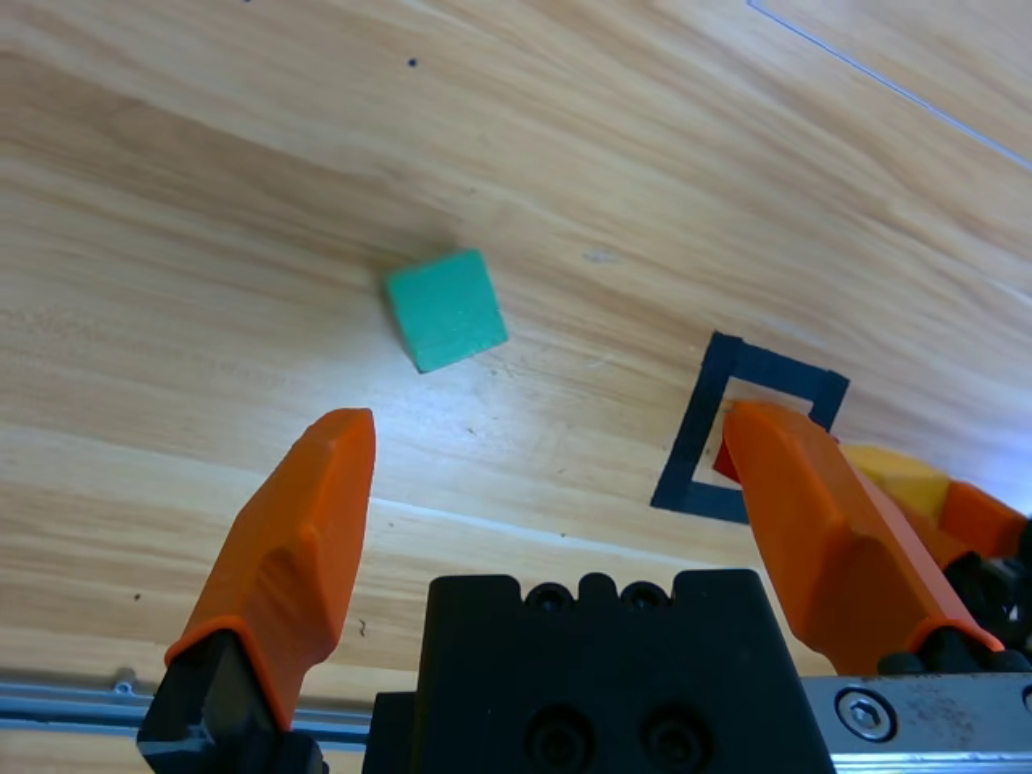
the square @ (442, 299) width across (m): 0.040
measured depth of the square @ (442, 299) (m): 0.256
